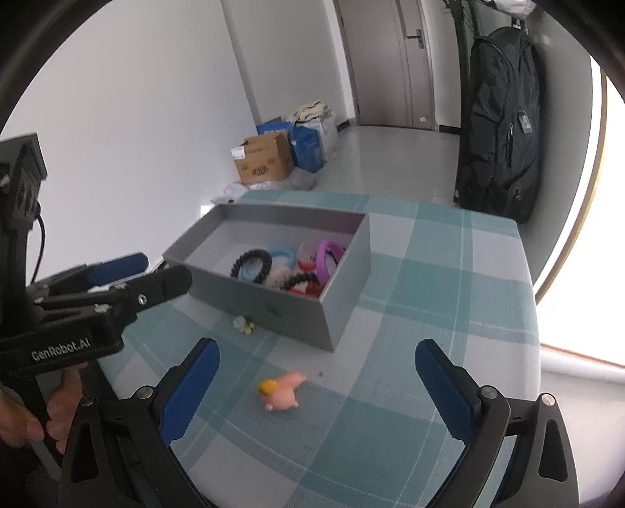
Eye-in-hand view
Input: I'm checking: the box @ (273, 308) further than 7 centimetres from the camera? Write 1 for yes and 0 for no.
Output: 1
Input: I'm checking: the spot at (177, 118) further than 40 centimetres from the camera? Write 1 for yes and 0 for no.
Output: 1
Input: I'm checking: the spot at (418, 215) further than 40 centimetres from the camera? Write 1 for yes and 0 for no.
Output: 0
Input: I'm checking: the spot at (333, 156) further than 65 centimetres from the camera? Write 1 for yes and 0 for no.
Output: 1
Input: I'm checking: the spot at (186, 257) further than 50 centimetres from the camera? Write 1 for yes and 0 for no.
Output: 0
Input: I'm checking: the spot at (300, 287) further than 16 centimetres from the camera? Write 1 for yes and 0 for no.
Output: 1
